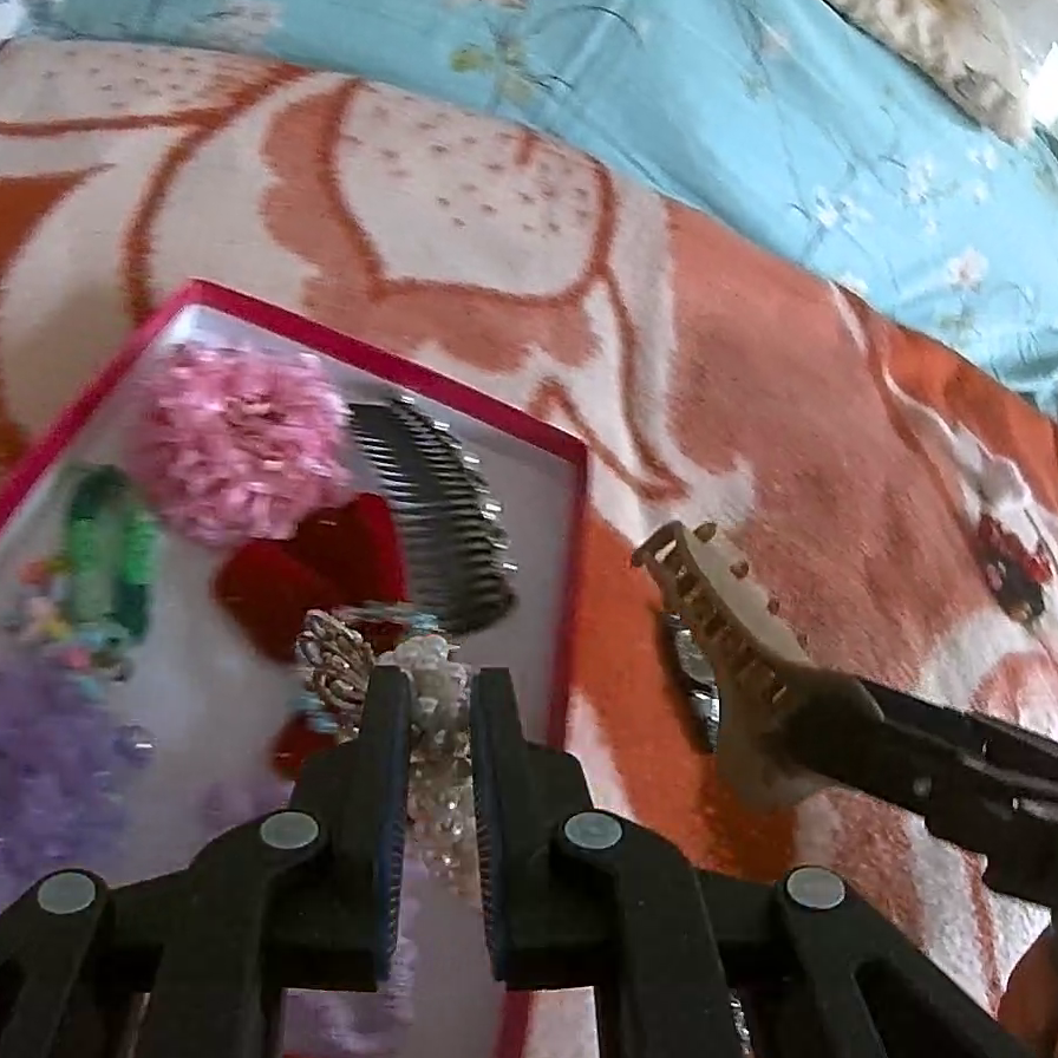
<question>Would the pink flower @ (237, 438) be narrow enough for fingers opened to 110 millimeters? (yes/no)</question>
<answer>yes</answer>
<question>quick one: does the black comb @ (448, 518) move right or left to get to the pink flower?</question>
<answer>left</answer>
